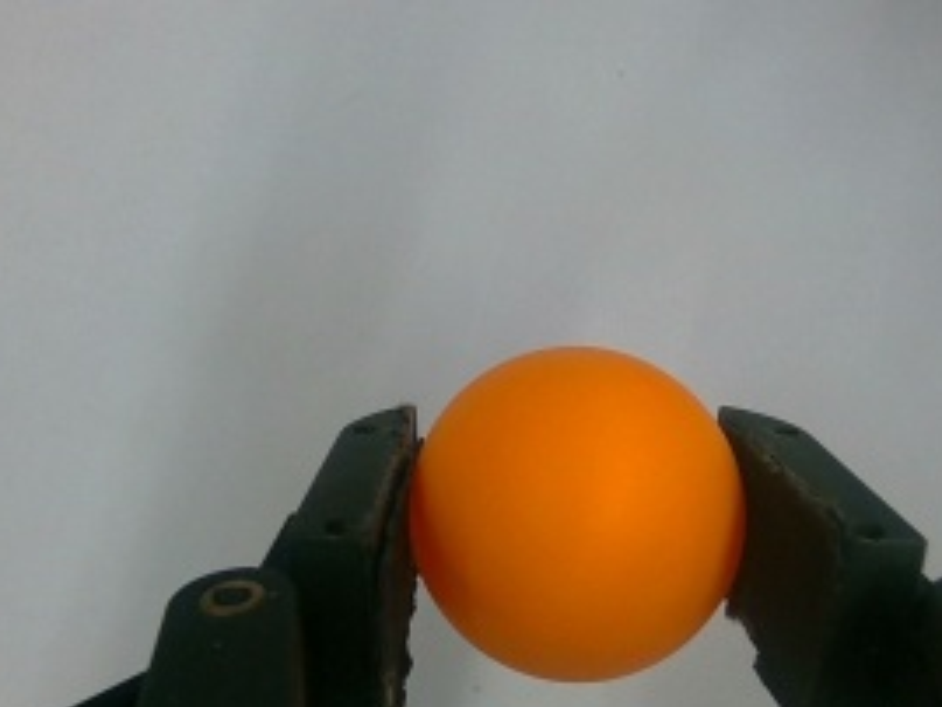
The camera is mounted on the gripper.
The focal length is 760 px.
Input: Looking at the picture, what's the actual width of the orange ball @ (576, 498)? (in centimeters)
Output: 3.7 cm
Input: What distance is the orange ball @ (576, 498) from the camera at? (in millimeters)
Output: 74 mm
